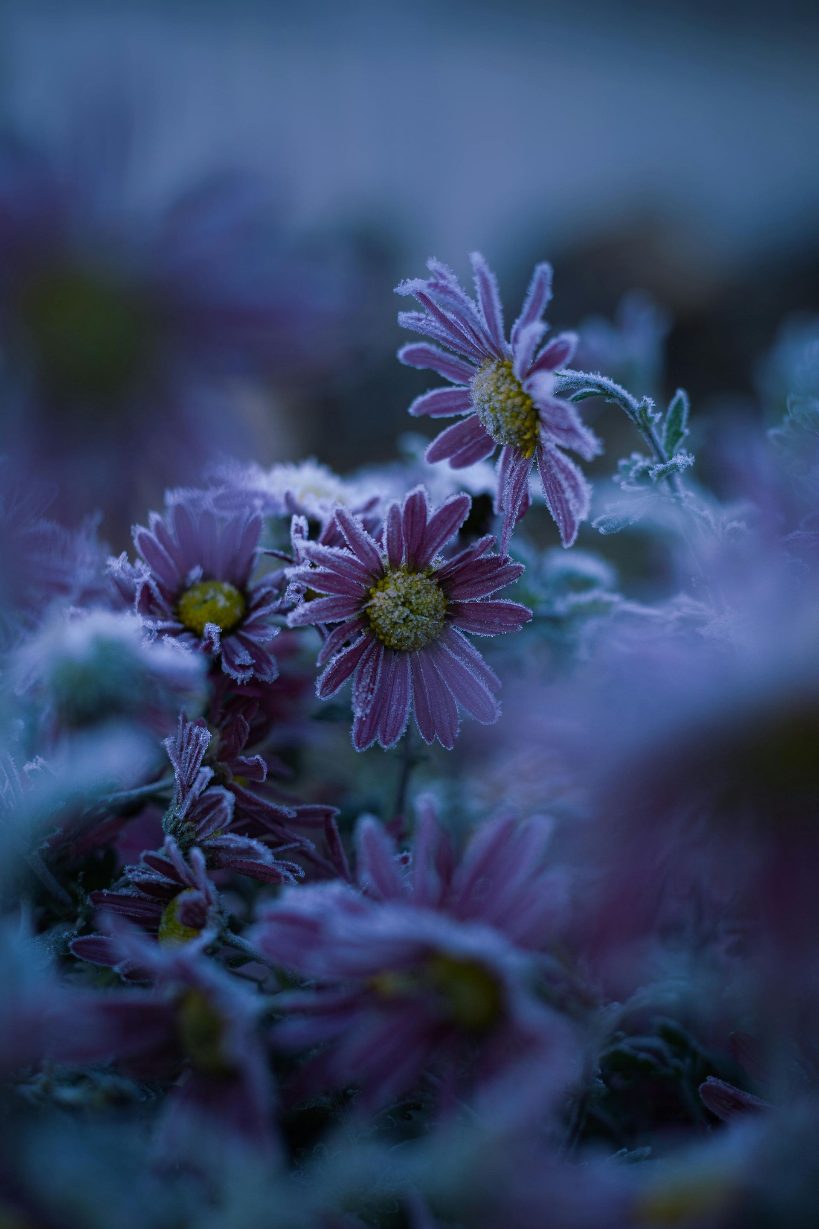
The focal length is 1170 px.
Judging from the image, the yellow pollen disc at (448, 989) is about 1.9 centimetres long.
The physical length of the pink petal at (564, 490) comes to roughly 2.0 centimetres.
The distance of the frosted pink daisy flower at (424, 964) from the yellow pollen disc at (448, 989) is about 0.5 centimetres.
